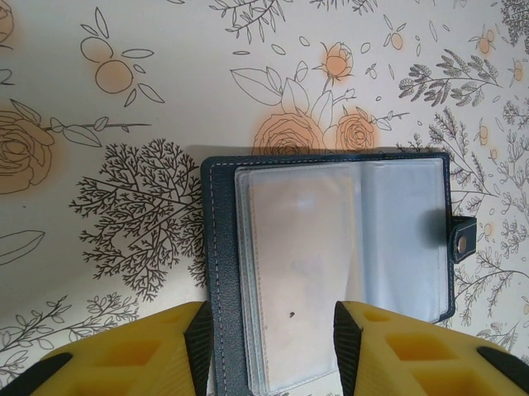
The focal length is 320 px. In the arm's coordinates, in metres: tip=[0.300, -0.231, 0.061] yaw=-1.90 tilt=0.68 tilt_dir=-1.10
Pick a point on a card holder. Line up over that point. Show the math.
Card holder: at (331, 247)
Where the gripper would land: (224, 286)
Gap right in the picture ≈ 0.051 m
Gap up in the picture ≈ 0.012 m
Picture right, in the arm's axes = (cos(yaw), sin(yaw)) = (cos(-1.90), sin(-1.90)) = (-0.323, -0.946)
Picture up, in the arm's axes = (-sin(yaw), cos(yaw)) = (0.946, -0.323)
Move = gap right × picture right + gap up × picture up = 0.051 × (-0.323, -0.946) + 0.012 × (0.946, -0.323) = (-0.005, -0.052) m
New position = tip + move = (0.300, -0.231) + (-0.005, -0.052) = (0.295, -0.283) m
Length of the move = √((-0.005)² + (-0.052)²) = 0.052 m
Lined up before moving (within 0.02 m)? 0.052 ≥ 0.02, so no
